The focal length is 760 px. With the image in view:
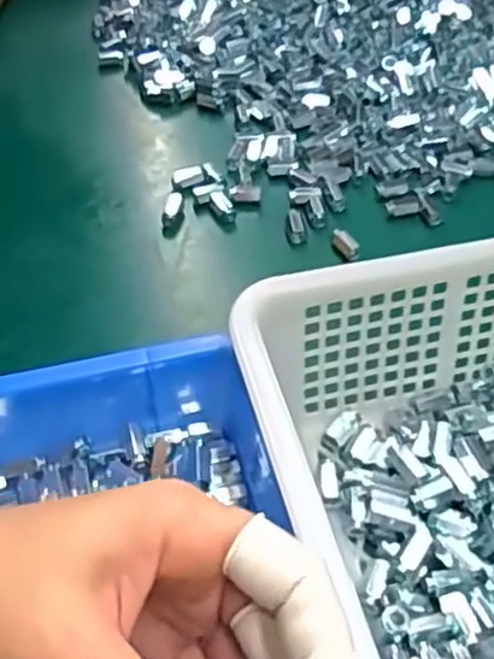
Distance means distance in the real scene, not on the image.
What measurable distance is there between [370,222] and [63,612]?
38.1 cm

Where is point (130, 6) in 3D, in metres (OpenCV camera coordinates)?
(-0.105, -0.294, 0.669)

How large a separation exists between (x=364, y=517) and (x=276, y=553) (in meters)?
0.169

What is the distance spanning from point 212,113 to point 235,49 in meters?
0.072

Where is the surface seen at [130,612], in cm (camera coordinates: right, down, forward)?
(-3.1, 7.5, 20.8)

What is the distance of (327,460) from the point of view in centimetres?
39.0

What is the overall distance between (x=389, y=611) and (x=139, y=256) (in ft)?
0.864

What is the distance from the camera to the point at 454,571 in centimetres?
35.7

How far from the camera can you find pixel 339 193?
0.530m

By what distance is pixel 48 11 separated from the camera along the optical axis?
2.293ft

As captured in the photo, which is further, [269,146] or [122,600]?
[269,146]

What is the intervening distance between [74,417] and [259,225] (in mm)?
209

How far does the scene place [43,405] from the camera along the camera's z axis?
1.162 ft

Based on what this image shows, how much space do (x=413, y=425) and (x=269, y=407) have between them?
81mm

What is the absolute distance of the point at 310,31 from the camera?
2.125ft

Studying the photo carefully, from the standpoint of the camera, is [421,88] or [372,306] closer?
[372,306]

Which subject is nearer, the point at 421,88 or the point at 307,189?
the point at 307,189

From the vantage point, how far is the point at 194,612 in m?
0.228

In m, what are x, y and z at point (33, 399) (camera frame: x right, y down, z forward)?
(-0.100, 0.032, 0.351)

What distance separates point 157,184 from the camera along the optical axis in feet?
1.767

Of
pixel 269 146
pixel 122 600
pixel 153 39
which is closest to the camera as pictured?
pixel 122 600

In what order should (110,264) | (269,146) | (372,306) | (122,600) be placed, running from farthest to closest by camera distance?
(269,146), (110,264), (372,306), (122,600)

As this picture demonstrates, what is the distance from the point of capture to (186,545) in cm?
21.2
